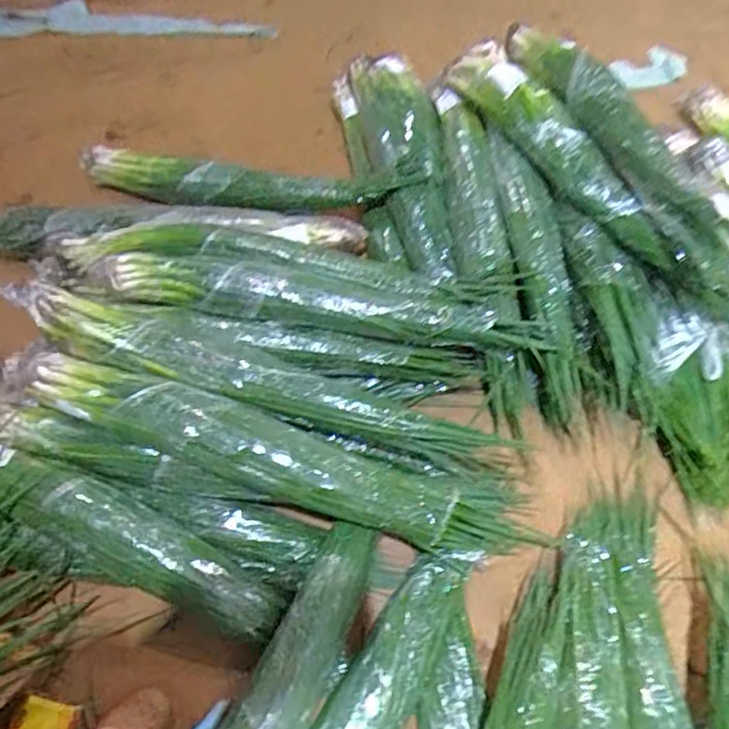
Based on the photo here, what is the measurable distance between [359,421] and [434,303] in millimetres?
267

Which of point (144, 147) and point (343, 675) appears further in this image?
point (144, 147)

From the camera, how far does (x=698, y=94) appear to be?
1.46m

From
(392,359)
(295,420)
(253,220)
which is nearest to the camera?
(295,420)

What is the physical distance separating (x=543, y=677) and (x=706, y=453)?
482 mm

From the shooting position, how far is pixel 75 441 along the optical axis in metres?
0.97

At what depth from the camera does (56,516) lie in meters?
0.91

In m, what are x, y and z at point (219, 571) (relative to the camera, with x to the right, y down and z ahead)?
(-0.218, 0.311, 0.933)

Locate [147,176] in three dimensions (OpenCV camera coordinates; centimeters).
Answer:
(-49.0, -42.5, 140.2)

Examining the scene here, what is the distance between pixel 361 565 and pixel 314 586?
7.6cm

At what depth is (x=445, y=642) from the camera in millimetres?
911

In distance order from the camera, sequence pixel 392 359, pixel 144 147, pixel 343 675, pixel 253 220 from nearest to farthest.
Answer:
pixel 343 675 < pixel 392 359 < pixel 253 220 < pixel 144 147

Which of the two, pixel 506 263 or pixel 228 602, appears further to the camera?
pixel 506 263

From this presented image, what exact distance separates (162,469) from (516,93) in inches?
34.84

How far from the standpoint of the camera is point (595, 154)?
1054mm

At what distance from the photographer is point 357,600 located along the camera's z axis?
918 mm

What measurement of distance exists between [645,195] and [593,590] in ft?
2.07

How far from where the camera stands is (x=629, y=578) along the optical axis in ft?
3.00

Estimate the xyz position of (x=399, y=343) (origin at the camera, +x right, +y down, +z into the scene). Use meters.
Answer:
(0.060, -0.036, 1.074)

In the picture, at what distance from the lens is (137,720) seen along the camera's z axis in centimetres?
88.0

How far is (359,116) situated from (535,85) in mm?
355

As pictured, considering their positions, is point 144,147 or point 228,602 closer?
point 228,602

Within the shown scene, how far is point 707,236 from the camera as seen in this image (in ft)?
3.19
